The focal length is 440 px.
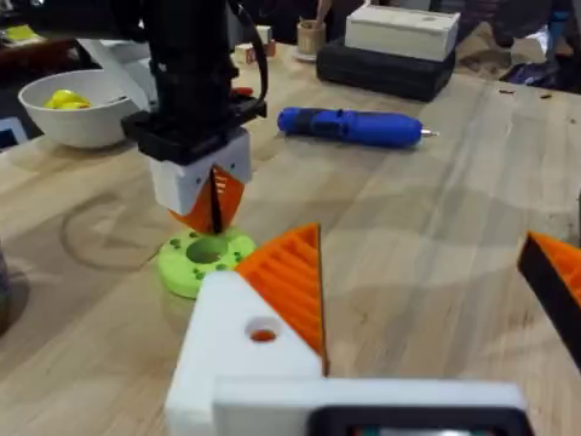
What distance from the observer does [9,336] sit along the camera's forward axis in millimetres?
362

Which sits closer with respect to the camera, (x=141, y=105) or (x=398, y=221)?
(x=141, y=105)

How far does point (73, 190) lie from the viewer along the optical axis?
535mm

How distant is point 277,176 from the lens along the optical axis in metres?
0.563

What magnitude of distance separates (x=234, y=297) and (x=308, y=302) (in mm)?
25

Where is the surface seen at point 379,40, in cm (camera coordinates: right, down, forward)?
(16.6, -32.9, 81.1)

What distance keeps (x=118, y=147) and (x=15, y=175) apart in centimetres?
12.6

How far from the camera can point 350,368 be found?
0.332 metres

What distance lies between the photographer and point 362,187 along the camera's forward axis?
0.542 metres

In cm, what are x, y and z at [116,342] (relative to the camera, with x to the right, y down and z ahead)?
(-13.6, 9.8, 35.5)

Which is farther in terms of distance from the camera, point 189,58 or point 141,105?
point 141,105

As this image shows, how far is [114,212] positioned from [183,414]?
16.74 inches

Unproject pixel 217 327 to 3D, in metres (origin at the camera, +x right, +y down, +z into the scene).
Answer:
(-0.022, 0.033, 0.133)

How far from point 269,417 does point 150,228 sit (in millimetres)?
399

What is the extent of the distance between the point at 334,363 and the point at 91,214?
319mm

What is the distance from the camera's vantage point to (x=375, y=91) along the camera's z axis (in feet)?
2.670

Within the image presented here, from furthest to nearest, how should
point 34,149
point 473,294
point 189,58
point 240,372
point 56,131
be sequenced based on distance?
1. point 34,149
2. point 56,131
3. point 473,294
4. point 189,58
5. point 240,372

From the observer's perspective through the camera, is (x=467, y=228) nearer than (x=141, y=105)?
No

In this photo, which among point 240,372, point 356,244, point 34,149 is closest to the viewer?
point 240,372

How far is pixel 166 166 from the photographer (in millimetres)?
353

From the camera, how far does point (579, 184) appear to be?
553 millimetres

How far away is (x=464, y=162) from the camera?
0.594m
